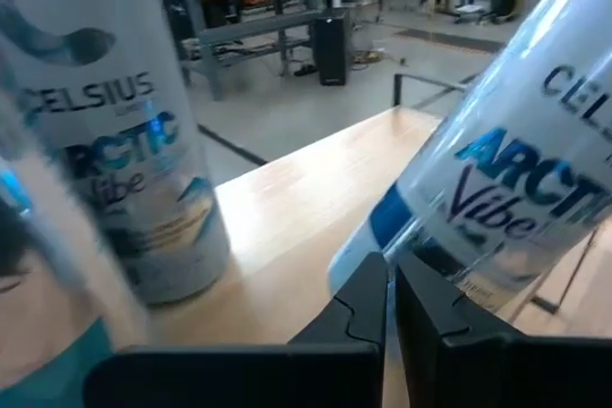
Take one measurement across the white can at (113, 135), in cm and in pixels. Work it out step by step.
Real size ≈ 4.6 cm
Edge pixels: (67, 160), (186, 97)
Size in the image = √((186 - 67)² + (160 - 97)²) = 135 px
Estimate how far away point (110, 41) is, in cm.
11.1
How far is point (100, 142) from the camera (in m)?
0.124
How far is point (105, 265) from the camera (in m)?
0.092
